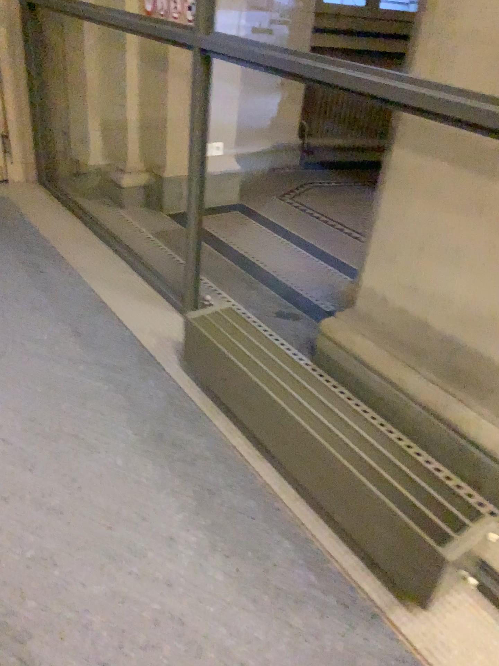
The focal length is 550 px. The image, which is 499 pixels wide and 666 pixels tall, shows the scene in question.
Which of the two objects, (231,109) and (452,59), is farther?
(231,109)

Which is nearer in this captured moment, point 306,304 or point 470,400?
point 470,400

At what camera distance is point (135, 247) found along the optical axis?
316 centimetres

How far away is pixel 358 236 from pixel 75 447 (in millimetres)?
2443

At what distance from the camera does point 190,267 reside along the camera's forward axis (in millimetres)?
2363

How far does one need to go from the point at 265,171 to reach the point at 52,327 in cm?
260

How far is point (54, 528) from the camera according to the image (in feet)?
5.01

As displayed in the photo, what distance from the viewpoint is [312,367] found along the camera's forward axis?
232 cm

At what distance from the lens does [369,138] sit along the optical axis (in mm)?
4938

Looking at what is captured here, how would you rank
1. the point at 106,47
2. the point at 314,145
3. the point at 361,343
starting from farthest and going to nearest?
1. the point at 314,145
2. the point at 106,47
3. the point at 361,343

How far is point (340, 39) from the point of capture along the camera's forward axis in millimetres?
4277

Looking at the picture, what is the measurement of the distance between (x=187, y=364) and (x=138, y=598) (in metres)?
0.96

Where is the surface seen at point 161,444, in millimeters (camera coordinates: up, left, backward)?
(-398, 293, -1844)

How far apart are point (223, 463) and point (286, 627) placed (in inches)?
22.0

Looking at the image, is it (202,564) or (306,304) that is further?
(306,304)

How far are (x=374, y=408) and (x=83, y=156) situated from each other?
272 centimetres

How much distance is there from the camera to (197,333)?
6.71 feet

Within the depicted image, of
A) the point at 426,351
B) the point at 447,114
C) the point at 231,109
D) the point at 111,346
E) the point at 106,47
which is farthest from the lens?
the point at 231,109

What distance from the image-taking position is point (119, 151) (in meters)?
3.62

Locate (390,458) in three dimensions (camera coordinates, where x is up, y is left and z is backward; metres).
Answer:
(-0.35, -0.38, -1.47)

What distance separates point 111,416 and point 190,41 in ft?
4.55

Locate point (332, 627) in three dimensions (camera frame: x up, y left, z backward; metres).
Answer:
(-0.74, -0.21, -1.36)

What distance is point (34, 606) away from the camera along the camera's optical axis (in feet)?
4.40
